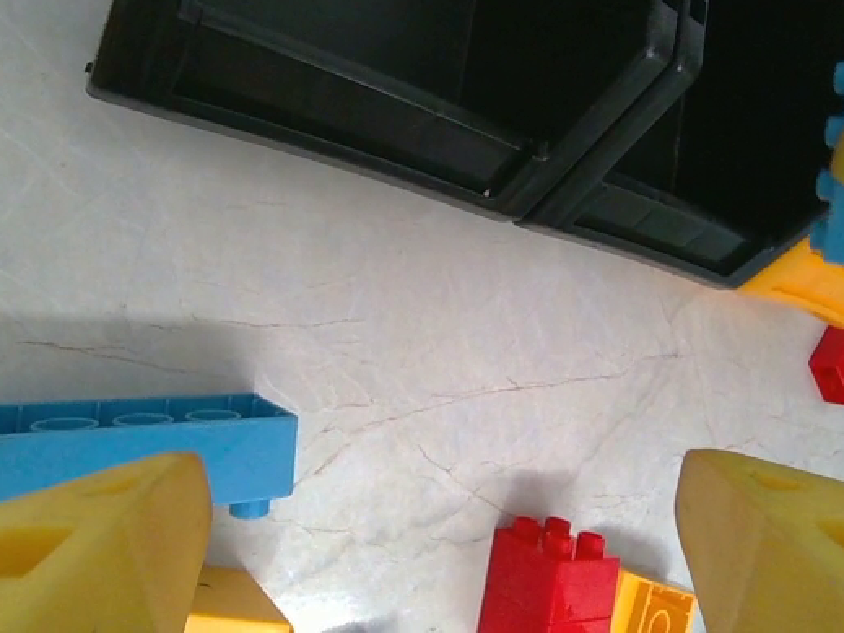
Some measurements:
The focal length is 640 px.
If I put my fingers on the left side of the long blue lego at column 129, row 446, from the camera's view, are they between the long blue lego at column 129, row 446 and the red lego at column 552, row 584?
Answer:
no
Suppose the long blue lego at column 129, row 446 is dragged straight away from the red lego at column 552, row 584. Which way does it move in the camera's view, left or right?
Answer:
left
